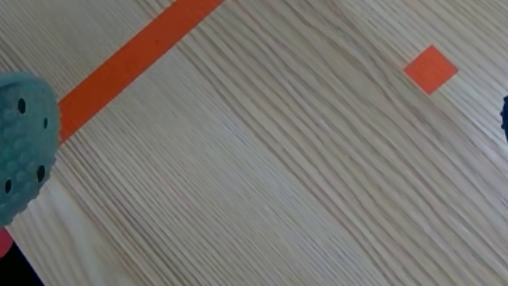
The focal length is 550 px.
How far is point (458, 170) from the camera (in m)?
0.26
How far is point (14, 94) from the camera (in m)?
0.10
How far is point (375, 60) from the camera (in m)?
0.28
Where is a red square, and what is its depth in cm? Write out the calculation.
Pixel: (430, 69)
Edges: (416, 82), (444, 57)
Span in pixels = √((444 − 416)² + (82 − 57)²) = 38 px
Real span ≈ 1.9 cm
Distance = focal length × real span ÷ span in pixels = 550 × 1.9 ÷ 38 = 27.5 cm
